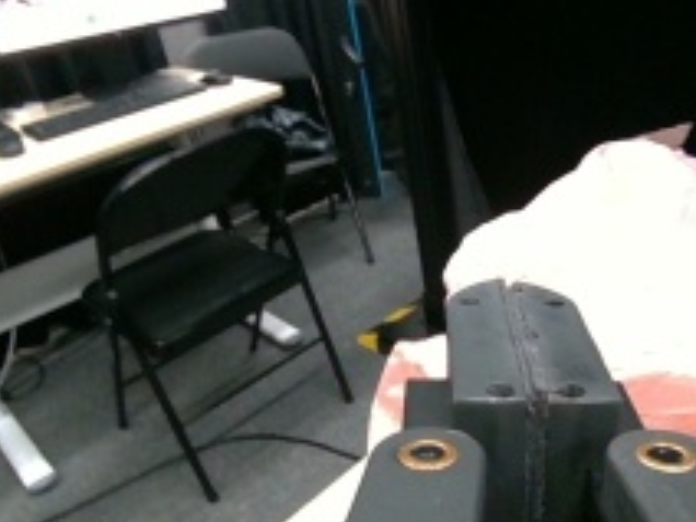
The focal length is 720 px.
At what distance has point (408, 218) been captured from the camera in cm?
281.7

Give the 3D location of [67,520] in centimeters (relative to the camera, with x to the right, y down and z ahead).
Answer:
(-63.7, 59.7, 169.1)

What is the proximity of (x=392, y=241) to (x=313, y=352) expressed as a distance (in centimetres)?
71.2

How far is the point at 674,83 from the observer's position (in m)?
1.286

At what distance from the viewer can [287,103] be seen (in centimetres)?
245.6

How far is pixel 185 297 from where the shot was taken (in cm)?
163.4

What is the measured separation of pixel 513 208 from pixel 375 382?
1.950ft

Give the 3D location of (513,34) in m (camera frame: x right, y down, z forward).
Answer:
(0.361, -0.489, 1.539)

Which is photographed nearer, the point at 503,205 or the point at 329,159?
the point at 503,205

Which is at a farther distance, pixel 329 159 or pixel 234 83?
pixel 329 159

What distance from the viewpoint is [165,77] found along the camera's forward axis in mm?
2161

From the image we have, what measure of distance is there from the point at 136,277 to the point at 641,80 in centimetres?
120.5

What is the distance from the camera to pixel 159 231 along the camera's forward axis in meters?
1.487

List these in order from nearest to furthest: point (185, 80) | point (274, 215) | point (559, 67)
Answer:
point (559, 67) < point (274, 215) < point (185, 80)

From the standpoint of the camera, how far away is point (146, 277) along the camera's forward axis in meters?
1.752

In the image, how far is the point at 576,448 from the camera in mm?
81

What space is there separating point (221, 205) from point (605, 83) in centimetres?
83.9

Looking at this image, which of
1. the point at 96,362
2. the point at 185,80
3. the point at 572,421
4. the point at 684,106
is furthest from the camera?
the point at 96,362

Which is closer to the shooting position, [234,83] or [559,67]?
[559,67]

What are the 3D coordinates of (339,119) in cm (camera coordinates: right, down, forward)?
(-2.0, -50.6, 264.0)

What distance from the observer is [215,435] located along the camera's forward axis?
6.113ft

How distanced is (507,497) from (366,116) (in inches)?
103.55

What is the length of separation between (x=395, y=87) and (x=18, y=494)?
135.0cm
